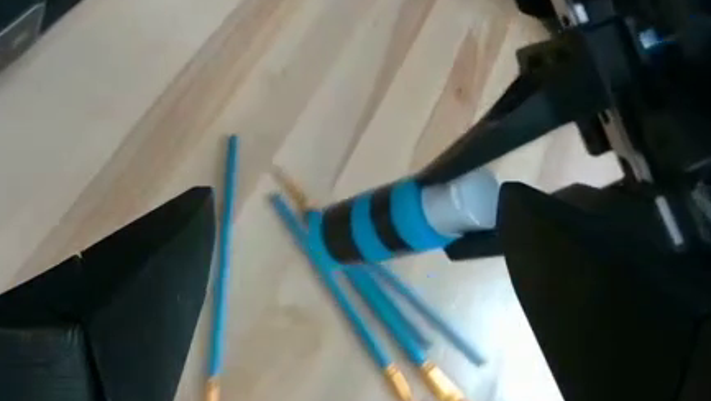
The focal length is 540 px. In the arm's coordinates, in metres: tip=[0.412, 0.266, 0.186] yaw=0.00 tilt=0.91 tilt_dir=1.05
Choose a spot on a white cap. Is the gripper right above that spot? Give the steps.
White cap: at (458, 201)
Where the gripper would land: (128, 288)
Gap right in the picture: about 0.085 m
Gap up in the picture: about 0.025 m
Picture right, in the arm's axes = (cos(yaw), sin(yaw)) = (cos(0.00), sin(0.00)) = (1.000, 0.000)
Picture up, in the arm's axes = (-sin(yaw), cos(yaw)) = (0.000, 1.000)
Move = gap right * picture right + gap up * picture up = 0.085 * (1.000, 0.000) + 0.025 * (0.000, 1.000) = (0.085, 0.025) m
New position = tip + move = (0.412, 0.266) + (0.085, 0.025) = (0.497, 0.291) m
Distance to move = sqrt(0.085^2 + 0.025^2) = 0.089 m
Lined up (within 0.02 m)? 0.089 >= 0.02, so no
